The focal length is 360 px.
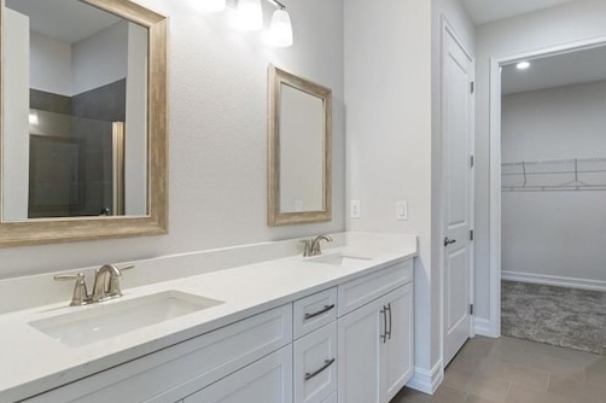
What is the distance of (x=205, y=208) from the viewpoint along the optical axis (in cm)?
162

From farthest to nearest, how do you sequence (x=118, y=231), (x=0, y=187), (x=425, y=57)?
(x=425, y=57) → (x=118, y=231) → (x=0, y=187)

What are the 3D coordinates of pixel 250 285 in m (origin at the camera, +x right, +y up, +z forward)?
(-0.20, -0.32, 1.38)

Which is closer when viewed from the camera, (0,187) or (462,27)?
(0,187)

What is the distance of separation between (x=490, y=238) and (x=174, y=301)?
2669mm

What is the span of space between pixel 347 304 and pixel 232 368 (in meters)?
0.65

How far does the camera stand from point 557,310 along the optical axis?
3.56 meters

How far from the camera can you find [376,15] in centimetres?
237

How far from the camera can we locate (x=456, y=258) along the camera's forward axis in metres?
2.63

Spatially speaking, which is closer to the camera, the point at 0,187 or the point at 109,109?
the point at 0,187

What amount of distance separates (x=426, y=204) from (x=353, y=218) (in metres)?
0.53

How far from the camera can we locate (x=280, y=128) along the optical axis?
2006 mm

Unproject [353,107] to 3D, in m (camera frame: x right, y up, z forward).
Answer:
(0.35, 0.65, 2.48)

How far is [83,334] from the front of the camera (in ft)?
3.64

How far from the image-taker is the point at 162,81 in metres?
1.44

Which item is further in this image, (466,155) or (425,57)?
(466,155)

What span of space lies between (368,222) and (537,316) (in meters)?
2.35

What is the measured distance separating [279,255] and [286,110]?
825 millimetres

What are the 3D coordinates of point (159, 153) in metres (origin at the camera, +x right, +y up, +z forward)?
(-0.56, 0.19, 1.44)

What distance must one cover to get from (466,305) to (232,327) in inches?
96.3

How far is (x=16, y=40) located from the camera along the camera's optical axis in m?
1.12

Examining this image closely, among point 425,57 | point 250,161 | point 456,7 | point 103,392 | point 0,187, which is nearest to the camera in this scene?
point 103,392

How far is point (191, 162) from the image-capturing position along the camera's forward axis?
1565mm
